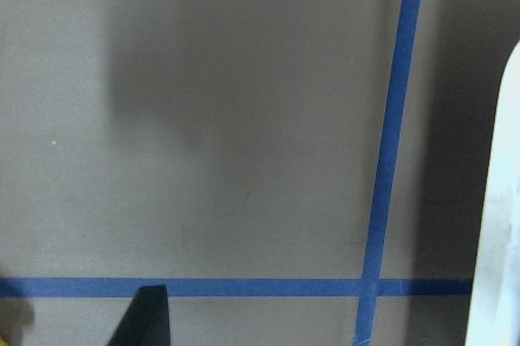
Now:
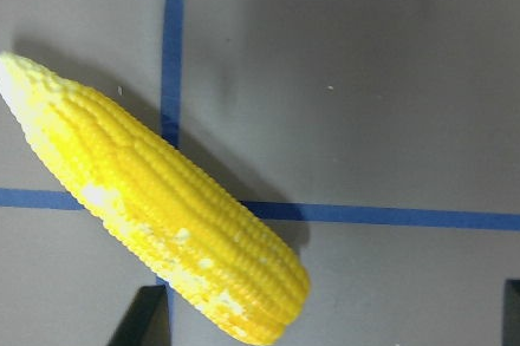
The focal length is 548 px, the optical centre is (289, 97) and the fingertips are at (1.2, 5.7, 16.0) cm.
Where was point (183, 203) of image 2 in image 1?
out of view
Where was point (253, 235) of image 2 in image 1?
out of view
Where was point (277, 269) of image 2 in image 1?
out of view
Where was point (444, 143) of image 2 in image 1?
[196, 204]
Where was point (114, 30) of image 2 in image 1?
out of view
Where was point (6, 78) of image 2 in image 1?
out of view
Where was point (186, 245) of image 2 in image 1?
out of view
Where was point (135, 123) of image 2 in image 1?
out of view
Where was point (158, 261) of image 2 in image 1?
out of view
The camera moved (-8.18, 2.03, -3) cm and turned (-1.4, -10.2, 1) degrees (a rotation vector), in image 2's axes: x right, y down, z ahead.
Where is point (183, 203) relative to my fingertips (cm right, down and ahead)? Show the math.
Same point in image 1: out of view, so can't triangulate
Depth by eye ≈ 25.4 cm
Right of the camera = (x − centre x) × depth ÷ focal length = (183 − 289) × 25.4 ÷ 548 = -4.9 cm
Down from the camera = (y − centre y) × depth ÷ focal length = (203 − 97) × 25.4 ÷ 548 = 4.9 cm
Offset = (right, down, depth) − fingertips = (-4.9, 4.9, 25.4) − (1.2, 5.7, 16.0) = (-6.1, -0.8, 9.4) cm
Between the fingers? no
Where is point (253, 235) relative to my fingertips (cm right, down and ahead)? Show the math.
Same point in image 1: out of view, so can't triangulate
Depth by eye ≈ 26.9 cm
Right of the camera = (x − centre x) × depth ÷ focal length = (253 − 289) × 26.9 ÷ 548 = -1.8 cm
Down from the camera = (y − centre y) × depth ÷ focal length = (235 − 97) × 26.9 ÷ 548 = 6.8 cm
Offset = (right, down, depth) − fingertips = (-1.8, 6.8, 26.9) − (1.2, 5.7, 16.0) = (-3.0, 1.1, 10.9) cm
Between the fingers? no
